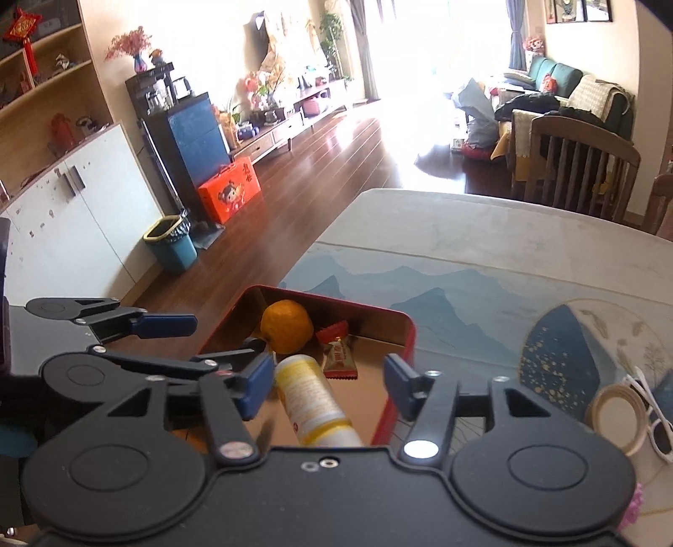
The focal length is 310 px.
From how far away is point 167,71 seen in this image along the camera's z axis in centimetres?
159.3

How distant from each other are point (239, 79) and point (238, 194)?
1.325 meters

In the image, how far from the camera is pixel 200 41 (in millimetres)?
1816

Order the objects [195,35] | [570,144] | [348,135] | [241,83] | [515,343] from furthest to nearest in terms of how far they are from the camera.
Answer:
[348,135]
[241,83]
[195,35]
[570,144]
[515,343]

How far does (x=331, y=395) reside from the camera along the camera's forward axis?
24.4 centimetres

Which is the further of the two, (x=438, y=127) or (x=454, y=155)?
(x=438, y=127)

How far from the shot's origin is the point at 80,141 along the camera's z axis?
4.107 feet

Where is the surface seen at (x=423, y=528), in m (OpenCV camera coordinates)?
(0.014, 0.038, 0.037)

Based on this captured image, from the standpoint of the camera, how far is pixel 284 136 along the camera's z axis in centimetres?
272.3

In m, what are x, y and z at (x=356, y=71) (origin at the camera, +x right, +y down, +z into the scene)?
(0.345, -3.064, 3.647)

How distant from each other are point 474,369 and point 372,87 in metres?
4.667

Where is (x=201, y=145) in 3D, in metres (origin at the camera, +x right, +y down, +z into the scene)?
(-0.886, -0.973, 1.841)

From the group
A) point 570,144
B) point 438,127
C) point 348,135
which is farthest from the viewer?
point 348,135

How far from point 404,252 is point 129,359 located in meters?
0.361

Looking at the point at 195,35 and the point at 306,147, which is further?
the point at 306,147

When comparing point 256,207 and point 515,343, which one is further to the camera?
point 256,207

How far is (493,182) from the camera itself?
1935 millimetres

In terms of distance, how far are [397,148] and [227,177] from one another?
5.053 feet

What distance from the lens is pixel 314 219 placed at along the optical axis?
1.937m

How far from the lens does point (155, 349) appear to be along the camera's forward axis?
1.328m

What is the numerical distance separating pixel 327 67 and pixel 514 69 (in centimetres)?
258.1

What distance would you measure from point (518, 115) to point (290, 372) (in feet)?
5.949

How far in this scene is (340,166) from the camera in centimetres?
247.4
